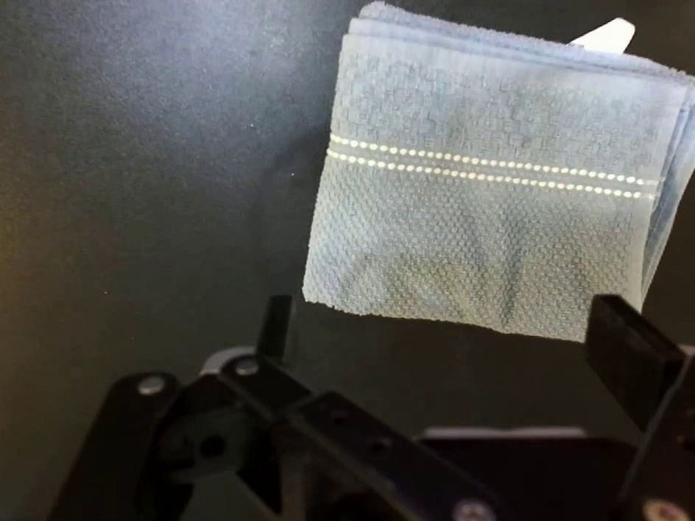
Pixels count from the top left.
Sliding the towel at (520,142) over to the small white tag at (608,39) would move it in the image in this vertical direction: up.
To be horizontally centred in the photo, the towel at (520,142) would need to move left.
